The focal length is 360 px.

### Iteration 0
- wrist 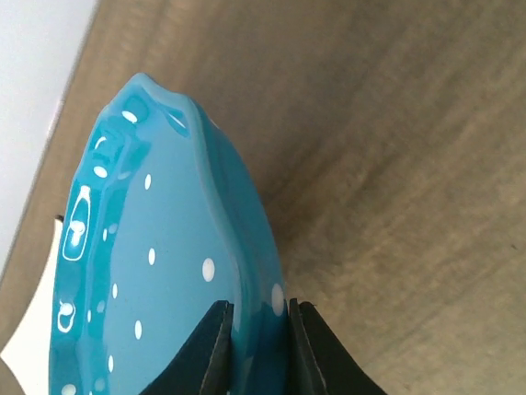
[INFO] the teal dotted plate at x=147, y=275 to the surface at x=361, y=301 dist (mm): 106
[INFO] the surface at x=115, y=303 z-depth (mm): 188

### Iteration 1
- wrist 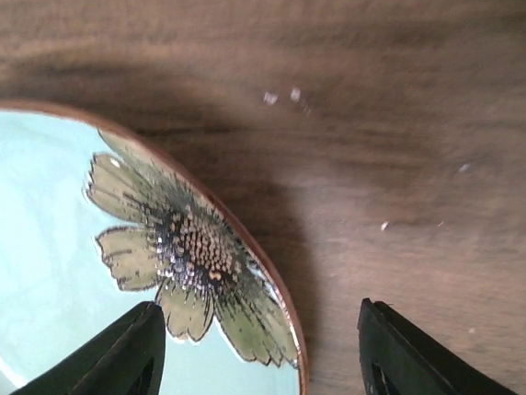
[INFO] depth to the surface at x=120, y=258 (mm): 142
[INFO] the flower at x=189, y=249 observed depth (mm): 130
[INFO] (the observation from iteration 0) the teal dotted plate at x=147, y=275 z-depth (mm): 164
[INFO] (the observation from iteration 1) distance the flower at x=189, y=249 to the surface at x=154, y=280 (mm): 25
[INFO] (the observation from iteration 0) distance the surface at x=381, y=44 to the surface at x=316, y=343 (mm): 155
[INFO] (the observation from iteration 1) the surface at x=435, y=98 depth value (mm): 105
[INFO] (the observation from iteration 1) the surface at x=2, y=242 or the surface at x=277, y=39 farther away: surface at x=2, y=242
